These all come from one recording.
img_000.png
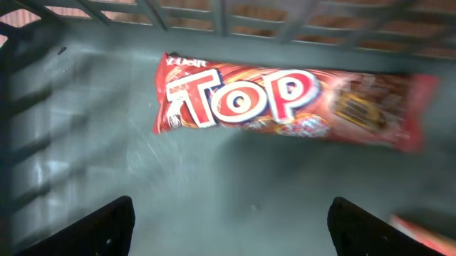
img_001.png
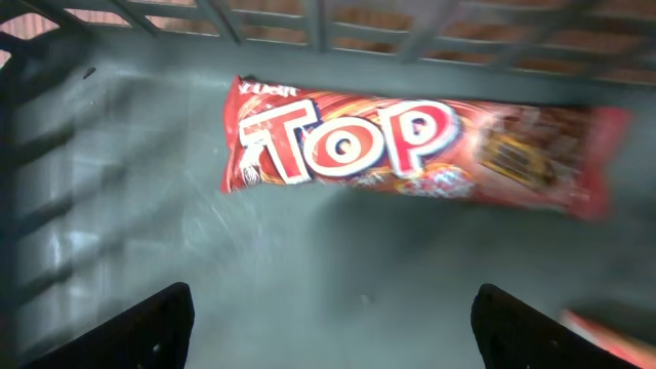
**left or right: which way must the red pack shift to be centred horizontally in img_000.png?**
left

